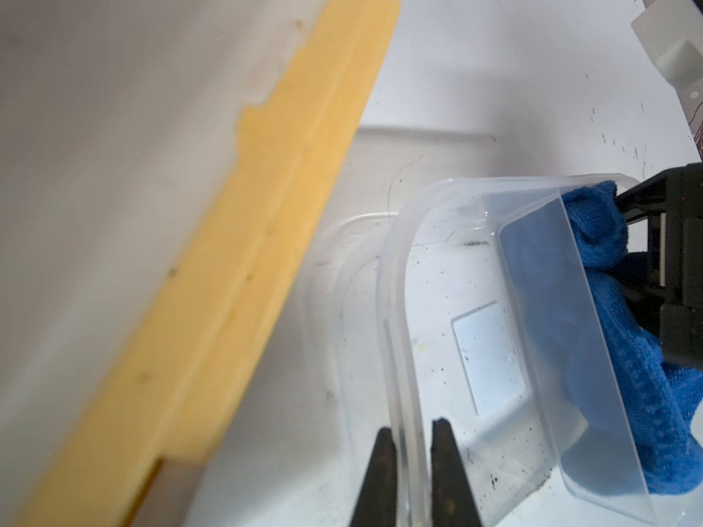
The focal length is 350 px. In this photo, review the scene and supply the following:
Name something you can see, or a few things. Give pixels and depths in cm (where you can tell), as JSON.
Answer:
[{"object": "bunched blue cloth", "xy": [644, 383], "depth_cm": 12.6}, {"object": "inner divider", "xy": [559, 341]}, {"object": "clear lunch box", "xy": [392, 287]}]

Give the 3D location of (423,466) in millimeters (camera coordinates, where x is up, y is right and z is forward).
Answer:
(-49, 19, 92)

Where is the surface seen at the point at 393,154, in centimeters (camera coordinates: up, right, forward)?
(4.8, 2.1, 16.3)

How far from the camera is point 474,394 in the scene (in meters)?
0.16

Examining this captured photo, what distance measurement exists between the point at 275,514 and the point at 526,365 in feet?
0.43

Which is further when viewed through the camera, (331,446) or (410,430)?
(331,446)

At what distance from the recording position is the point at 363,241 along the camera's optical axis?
150 mm

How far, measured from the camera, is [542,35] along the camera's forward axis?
0.25m

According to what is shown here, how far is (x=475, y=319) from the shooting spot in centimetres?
16.8

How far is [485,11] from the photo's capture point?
0.717 feet

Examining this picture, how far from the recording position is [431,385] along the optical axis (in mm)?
153

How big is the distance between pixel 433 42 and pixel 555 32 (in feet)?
0.52

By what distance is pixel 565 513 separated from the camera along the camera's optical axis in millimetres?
172

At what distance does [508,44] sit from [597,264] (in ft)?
0.55

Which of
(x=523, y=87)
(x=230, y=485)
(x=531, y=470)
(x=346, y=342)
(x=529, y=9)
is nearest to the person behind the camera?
(x=230, y=485)

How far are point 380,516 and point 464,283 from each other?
119 millimetres

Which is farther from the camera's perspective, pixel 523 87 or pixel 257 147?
pixel 523 87

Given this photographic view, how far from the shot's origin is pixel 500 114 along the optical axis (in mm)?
205
